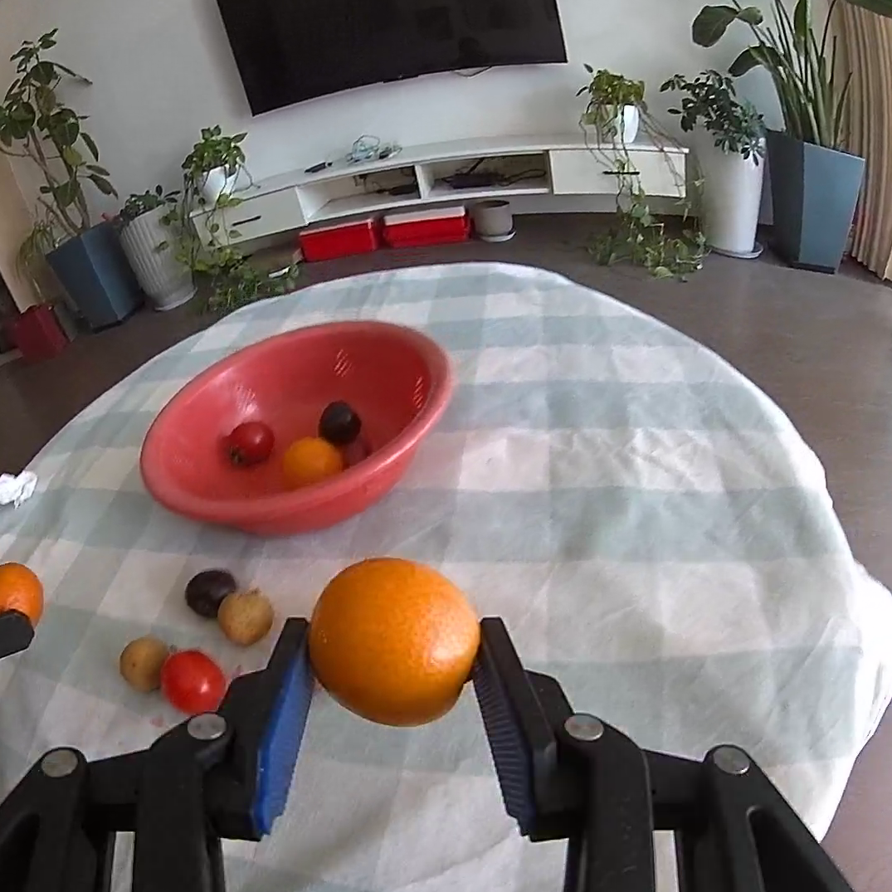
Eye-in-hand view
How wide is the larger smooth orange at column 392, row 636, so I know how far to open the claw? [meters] Something like 0.036 meters.
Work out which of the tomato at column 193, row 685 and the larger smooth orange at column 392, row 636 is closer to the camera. The larger smooth orange, I think.
